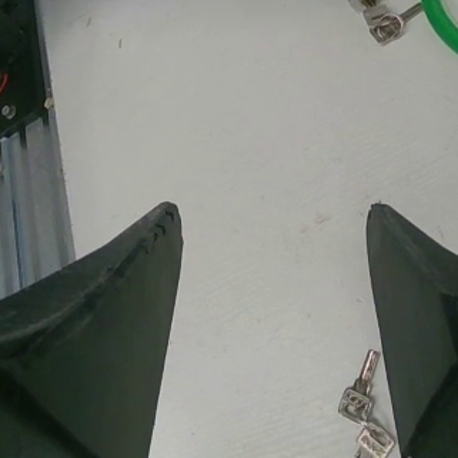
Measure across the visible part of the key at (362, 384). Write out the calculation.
True size ≈ 4.0 cm
Edges: (351, 419), (373, 352)
Apparent size = √((373 - 351)² + (419 - 352)²) = 71 px
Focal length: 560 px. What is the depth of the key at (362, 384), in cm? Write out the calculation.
Distance from the camera = focal length · true size / apparent size = 560 · 4.0 / 71 = 31.5 cm
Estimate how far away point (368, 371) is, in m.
0.323
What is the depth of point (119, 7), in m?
0.528
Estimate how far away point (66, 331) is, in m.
0.068
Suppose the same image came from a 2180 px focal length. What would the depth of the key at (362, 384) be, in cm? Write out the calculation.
Distance from the camera = focal length · true size / apparent size = 2180 · 4.0 / 71 = 122.8 cm
